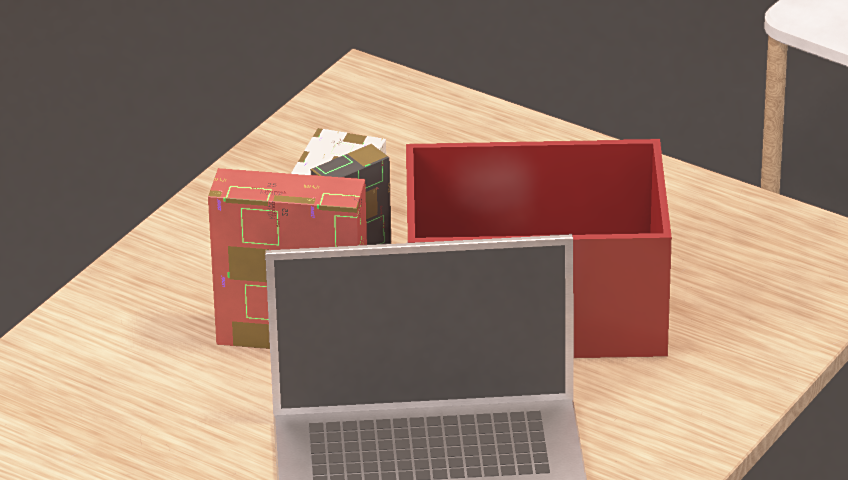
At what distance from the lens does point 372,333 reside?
13.281 ft

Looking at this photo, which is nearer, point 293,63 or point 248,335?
point 248,335

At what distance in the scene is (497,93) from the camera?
19.208 feet

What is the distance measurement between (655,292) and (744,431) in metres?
0.19

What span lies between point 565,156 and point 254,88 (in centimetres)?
168.8

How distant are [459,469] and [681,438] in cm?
26.0

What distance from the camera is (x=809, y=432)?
5.13 m

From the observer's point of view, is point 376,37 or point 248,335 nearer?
point 248,335

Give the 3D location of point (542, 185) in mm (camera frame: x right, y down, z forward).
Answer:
(141, -65, 4278)

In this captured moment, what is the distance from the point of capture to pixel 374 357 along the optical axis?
4.06 m

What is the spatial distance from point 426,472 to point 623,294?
32.8 centimetres

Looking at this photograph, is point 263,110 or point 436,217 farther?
point 263,110

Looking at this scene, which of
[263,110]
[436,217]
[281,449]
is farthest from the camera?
[263,110]

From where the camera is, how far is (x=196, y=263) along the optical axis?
435.1 cm

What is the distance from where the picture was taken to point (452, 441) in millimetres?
4046

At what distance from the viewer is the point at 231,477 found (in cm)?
401.9

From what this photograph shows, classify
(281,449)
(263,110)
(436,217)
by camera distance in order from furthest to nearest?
(263,110) > (436,217) > (281,449)

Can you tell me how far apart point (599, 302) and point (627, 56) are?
72.53 inches

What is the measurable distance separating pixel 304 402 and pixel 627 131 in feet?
5.82

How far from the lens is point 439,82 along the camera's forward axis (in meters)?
4.67

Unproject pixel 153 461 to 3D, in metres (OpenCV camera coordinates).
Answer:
(-0.304, 0.249, 4.044)

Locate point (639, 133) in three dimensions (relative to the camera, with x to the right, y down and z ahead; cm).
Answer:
(34.4, -17.0, 575.5)

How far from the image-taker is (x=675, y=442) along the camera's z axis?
4060mm
